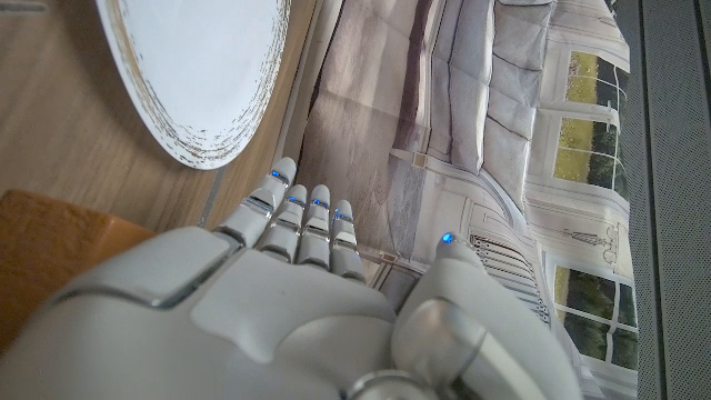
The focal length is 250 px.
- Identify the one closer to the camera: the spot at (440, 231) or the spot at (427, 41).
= spot at (440, 231)
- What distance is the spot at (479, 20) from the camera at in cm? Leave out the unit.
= 65.4
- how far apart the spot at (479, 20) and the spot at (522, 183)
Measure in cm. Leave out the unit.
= 41.6
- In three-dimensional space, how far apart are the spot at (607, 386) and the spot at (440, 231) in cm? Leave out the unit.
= 50.6
